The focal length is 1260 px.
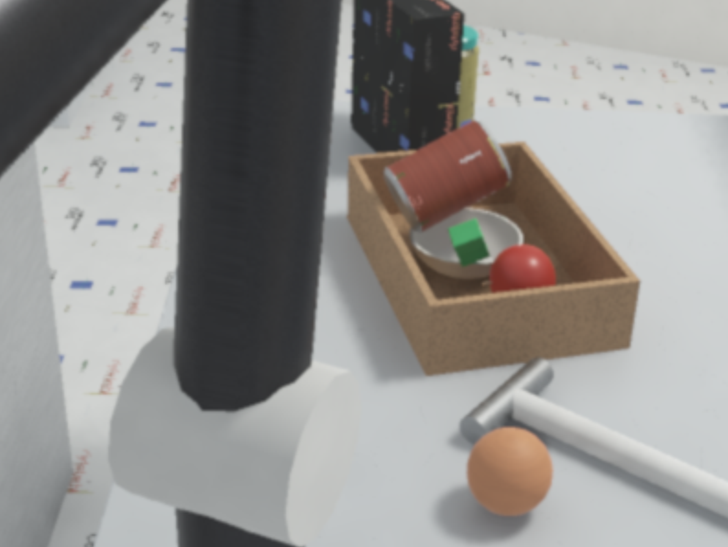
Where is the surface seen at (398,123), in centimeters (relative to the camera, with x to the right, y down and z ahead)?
(4.0, -17.1, 143.6)

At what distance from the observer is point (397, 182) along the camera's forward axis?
1.227 meters

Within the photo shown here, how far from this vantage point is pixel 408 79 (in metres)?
1.390

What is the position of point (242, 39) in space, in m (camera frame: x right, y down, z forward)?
(-0.059, -0.114, 0.615)

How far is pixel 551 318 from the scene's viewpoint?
1129 millimetres

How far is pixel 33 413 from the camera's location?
1751 millimetres

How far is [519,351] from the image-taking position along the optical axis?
3.739ft

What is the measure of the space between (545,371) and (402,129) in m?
0.430

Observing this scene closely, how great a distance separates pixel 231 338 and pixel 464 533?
35.6cm

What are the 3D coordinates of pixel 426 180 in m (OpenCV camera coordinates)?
(0.061, -0.090, 1.224)

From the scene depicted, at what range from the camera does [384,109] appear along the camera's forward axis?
146.7cm

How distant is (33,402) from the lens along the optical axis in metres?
1.749

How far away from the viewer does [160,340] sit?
734 millimetres

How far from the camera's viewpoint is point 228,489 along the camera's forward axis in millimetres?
694
